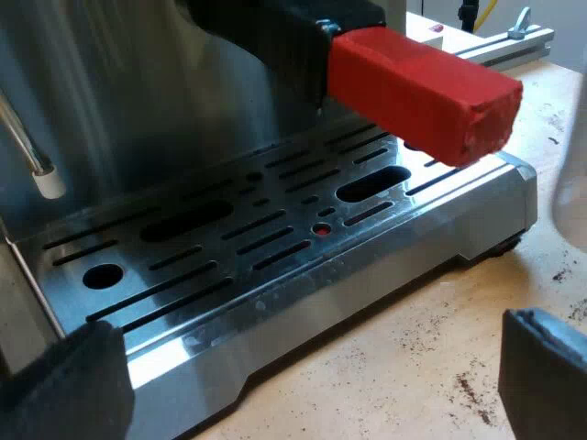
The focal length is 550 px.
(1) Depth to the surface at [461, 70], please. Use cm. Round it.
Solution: 13 cm
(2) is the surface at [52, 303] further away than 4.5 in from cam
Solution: yes
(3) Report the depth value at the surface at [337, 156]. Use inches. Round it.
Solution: 14 in
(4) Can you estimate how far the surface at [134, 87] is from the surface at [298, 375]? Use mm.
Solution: 177 mm
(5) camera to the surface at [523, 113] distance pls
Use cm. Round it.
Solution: 55 cm
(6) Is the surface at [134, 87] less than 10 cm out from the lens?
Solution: no
